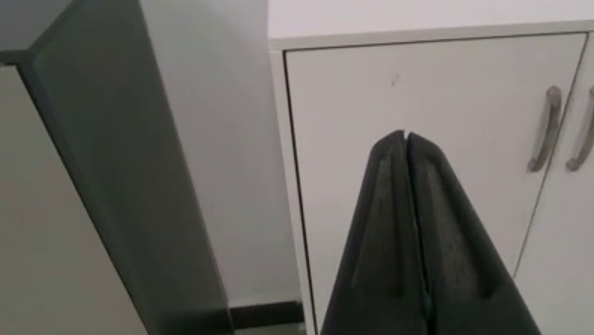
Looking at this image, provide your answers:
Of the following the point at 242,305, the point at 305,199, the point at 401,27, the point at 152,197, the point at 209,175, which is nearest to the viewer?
the point at 401,27

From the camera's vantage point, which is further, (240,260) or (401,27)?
(240,260)

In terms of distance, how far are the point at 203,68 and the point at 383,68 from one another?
31.7 centimetres

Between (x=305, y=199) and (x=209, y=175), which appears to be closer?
(x=305, y=199)

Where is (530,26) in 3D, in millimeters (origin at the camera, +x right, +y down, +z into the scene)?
(158, -96, 314)

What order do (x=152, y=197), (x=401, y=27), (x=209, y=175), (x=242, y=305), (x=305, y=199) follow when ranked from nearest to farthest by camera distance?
(x=401, y=27) → (x=305, y=199) → (x=152, y=197) → (x=209, y=175) → (x=242, y=305)

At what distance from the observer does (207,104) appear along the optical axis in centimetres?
62.5

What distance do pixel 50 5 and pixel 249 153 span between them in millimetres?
324

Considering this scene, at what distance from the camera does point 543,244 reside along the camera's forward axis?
1.515ft

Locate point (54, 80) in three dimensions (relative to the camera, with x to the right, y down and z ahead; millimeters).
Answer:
(-161, -58, 354)

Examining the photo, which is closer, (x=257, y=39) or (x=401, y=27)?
(x=401, y=27)

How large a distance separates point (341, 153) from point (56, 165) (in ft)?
0.671

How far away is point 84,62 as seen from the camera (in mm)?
404

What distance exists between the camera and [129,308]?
1.593ft

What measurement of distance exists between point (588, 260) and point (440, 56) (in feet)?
1.057

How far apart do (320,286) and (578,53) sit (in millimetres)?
306

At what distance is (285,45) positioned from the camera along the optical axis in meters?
0.320

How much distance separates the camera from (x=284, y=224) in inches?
30.13

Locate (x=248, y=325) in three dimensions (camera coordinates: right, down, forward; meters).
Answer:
(-0.085, 0.284, 0.899)

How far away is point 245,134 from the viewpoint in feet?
2.149

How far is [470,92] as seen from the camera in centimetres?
34.2

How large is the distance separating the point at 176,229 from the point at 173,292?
3.01 inches

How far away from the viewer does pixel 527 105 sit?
351 mm
